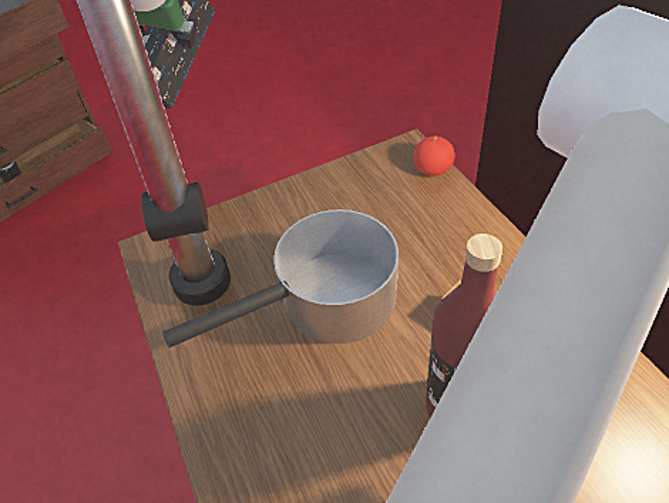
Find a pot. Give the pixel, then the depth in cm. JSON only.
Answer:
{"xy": [322, 272], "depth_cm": 90.8}

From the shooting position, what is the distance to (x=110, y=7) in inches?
22.88

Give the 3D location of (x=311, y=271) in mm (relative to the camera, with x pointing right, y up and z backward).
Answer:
(-37, -30, -911)

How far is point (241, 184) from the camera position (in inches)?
82.91

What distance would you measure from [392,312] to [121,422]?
1.000 metres

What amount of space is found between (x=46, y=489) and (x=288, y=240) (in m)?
1.049

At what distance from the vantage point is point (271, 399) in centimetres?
77.9

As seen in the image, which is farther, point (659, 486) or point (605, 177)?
point (659, 486)

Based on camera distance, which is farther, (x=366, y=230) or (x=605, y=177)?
(x=366, y=230)

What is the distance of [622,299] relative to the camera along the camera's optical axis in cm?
26.9

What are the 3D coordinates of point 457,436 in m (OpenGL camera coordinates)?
(0.052, -0.078, -0.257)

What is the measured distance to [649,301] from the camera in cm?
27.7

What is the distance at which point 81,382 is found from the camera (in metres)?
1.615

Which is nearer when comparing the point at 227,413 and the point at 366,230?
the point at 227,413

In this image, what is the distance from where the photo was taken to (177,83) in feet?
3.320

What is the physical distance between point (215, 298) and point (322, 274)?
16.6 cm

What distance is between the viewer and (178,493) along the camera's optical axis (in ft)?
4.607

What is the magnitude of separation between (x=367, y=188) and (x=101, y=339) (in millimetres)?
1068
